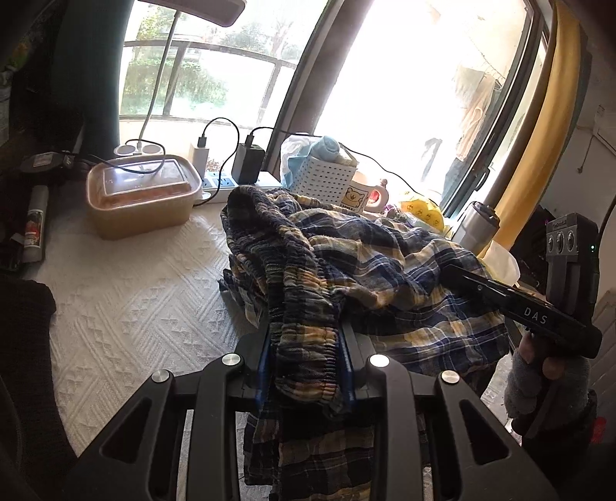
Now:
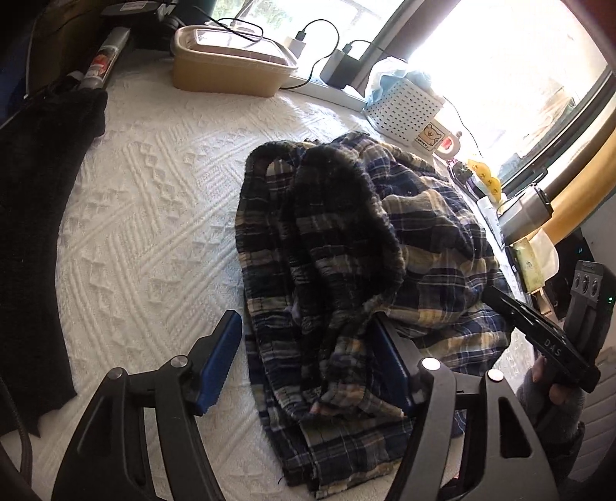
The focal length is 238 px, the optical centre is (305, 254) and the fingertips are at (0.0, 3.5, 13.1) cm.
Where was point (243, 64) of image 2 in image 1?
[148, 206]
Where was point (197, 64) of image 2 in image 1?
[109, 220]
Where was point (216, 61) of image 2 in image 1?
[124, 211]
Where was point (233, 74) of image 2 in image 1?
[144, 216]
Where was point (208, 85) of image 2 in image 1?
[127, 231]
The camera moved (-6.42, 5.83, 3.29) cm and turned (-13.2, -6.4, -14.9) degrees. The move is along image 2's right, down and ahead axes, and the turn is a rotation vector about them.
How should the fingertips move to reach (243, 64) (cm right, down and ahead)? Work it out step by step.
Match in image 1: (148, 206)
Lens distortion: too large to triangulate
Depth ≈ 19.4 cm
Right of the camera ≈ -7.0 cm
Down from the camera ≈ -21.1 cm
From the fingertips = (right, down, depth) - fingertips = (-7.0, -21.1, 19.4) - (0.0, 3.5, 13.1) = (-7.0, -24.6, 6.3) cm
Is that point where the fingertips would close? no
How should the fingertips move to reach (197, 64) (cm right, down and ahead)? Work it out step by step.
Match in image 1: (109, 220)
Lens distortion: too large to triangulate
Depth ≈ 17.0 cm
Right of the camera ≈ -11.4 cm
Down from the camera ≈ -20.1 cm
From the fingertips = (right, down, depth) - fingertips = (-11.4, -20.1, 17.0) - (0.0, 3.5, 13.1) = (-11.4, -23.6, 3.9) cm
Is that point where the fingertips would close? no
